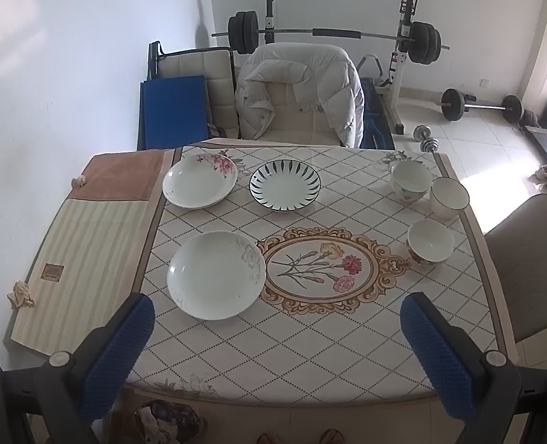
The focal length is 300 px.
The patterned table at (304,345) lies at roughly 53.8 cm from the camera.
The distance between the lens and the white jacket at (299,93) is 127.3 cm.
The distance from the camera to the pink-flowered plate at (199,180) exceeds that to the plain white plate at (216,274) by 18.0 cm.
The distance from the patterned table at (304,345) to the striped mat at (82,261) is 58.1 cm.
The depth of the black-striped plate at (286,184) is 79.5 cm.
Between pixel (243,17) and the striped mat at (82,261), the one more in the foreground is the striped mat at (82,261).
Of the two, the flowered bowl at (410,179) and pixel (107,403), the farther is the flowered bowl at (410,179).
